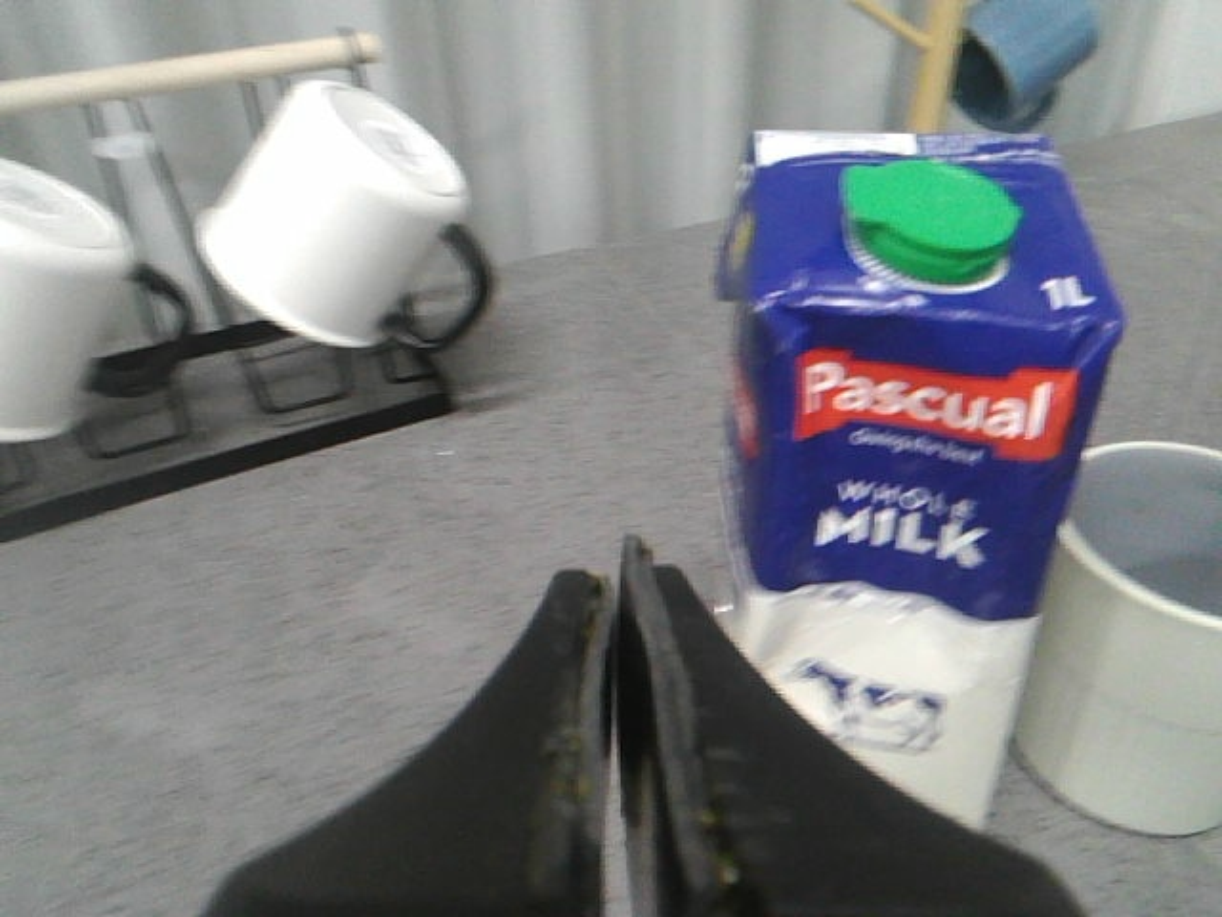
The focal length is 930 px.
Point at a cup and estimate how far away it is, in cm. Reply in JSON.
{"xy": [1131, 640], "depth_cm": 24.3}
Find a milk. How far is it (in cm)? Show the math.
Pixel: (915, 480)
Edges: (732, 405), (1067, 498)
Size in pixels = √((1067 − 732)² + (498 − 405)²) = 348 px
Actual size ≈ 7.3 cm
Depth = focal length × actual size / size in pixels = 930 × 7.3 / 348 = 19.5 cm
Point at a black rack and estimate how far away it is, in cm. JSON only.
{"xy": [231, 409], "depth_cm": 50.2}
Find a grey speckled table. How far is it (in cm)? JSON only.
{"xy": [346, 575], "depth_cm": 40.0}
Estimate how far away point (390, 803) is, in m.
0.066
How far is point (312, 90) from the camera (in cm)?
39.8
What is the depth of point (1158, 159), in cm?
75.7
